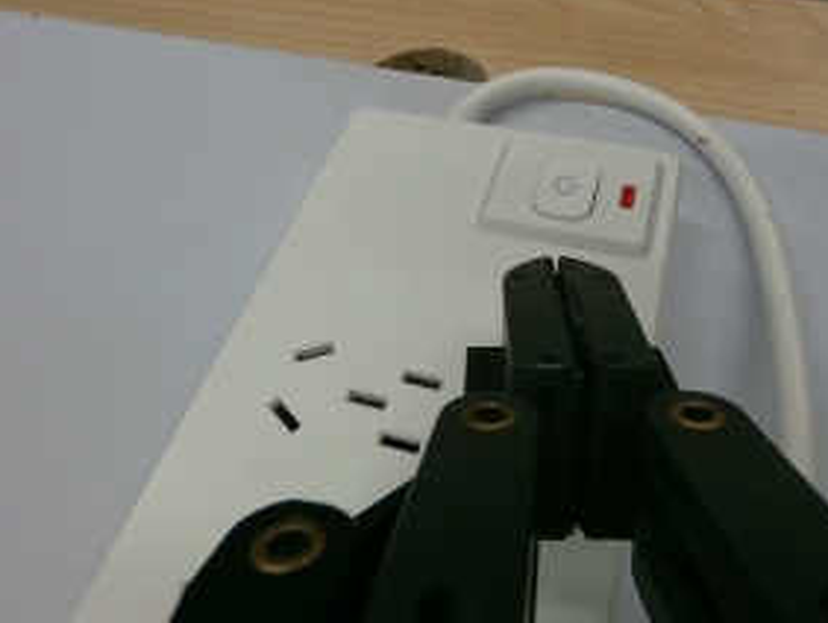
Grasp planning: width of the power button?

0.013 m

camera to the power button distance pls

0.145 m

